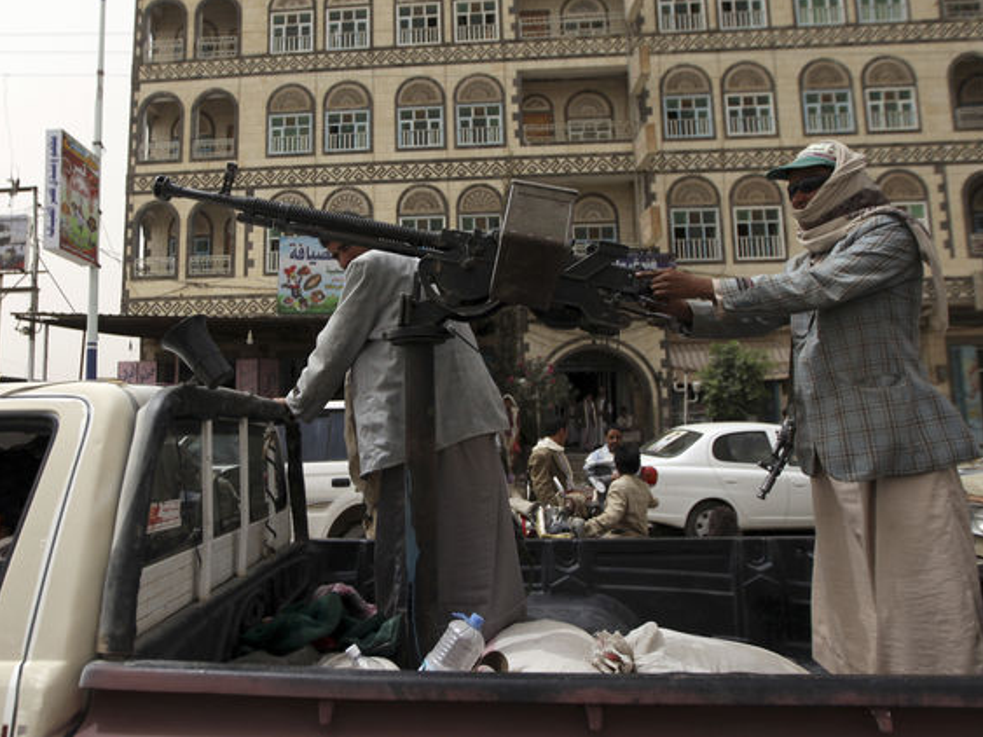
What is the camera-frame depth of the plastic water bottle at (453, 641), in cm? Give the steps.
Edge pixels: (473, 613), (433, 672)
Physical span across the view ≈ 15.8 cm
Apparent span = √((473 − 433)² + (672 − 613)²) = 71 px
Focal length ≈ 790 px
Distance from the camera = focal length × physical span ÷ apparent span = 790 × 15.8 ÷ 71 = 175.8 cm
